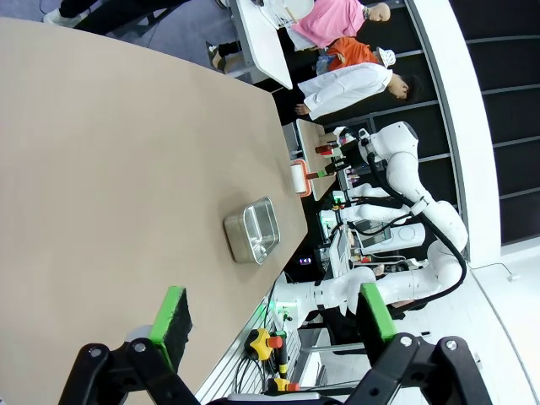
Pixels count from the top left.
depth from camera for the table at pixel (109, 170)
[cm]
It's 37.8 cm away.
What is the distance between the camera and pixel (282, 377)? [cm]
Its depth is about 100.8 cm.
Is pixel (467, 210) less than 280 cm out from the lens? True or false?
False
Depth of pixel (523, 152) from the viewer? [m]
3.419 m, roughly.
